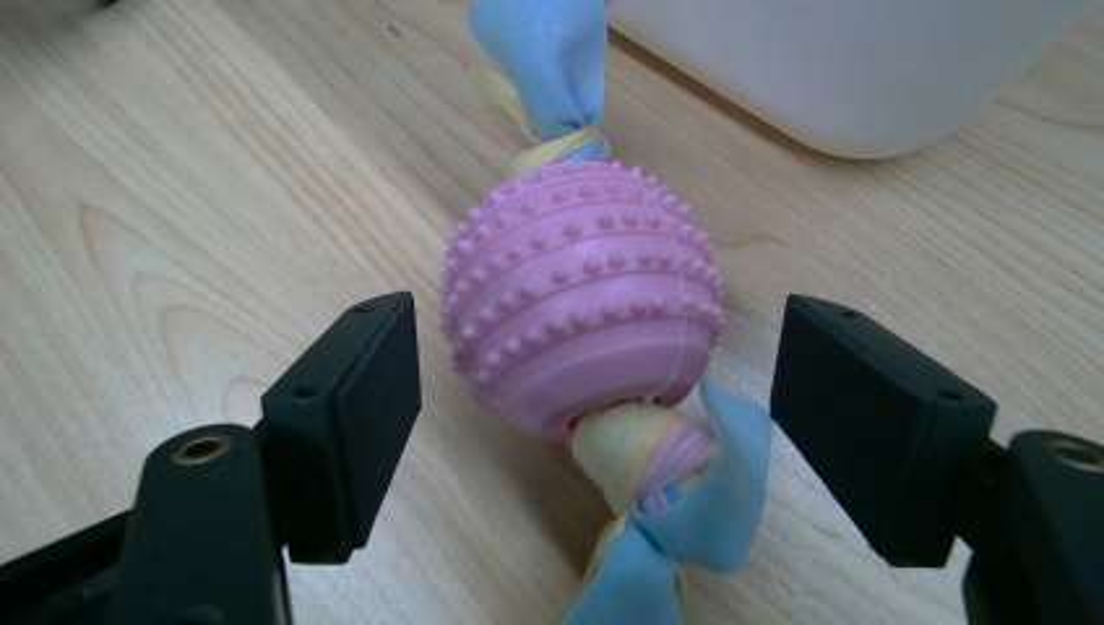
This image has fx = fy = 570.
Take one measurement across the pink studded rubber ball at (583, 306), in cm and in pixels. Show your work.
Real span ≈ 3.7 cm
Edges: (537, 169), (615, 401)
Span in the image = √((615 - 537)² + (401 - 169)²) = 245 px
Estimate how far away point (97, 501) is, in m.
0.134
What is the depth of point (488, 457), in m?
0.136
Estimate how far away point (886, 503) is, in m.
0.072
